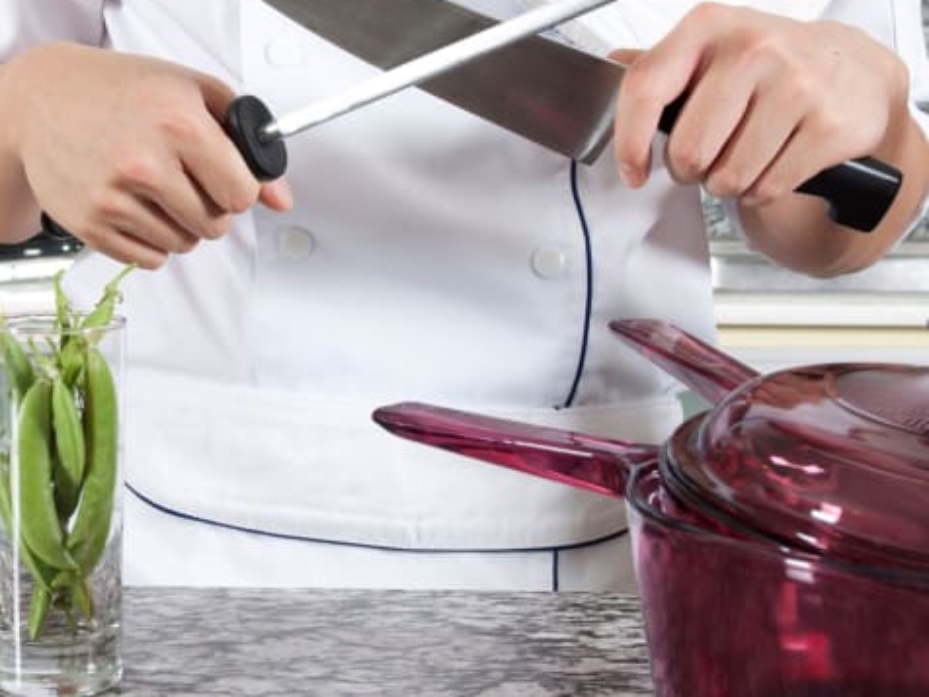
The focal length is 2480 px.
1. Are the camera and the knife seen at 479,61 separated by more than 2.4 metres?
No
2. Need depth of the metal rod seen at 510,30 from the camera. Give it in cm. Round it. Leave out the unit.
108
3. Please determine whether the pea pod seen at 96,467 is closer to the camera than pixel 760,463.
No
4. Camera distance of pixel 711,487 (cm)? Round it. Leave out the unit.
87
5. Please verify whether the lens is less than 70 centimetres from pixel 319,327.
No
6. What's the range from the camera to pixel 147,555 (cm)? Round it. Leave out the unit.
139
